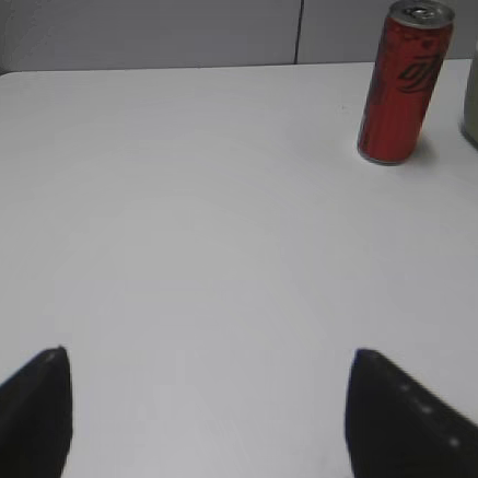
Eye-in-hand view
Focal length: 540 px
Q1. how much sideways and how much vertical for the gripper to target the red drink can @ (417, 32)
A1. The gripper is lined up with the red drink can @ (417, 32) once it moves 0.172 m to the right and 0.081 m up.

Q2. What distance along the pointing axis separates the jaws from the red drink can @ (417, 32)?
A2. Moving straight along its axis, the tool tip reaches the level of the red drink can @ (417, 32) after 0.369 m.

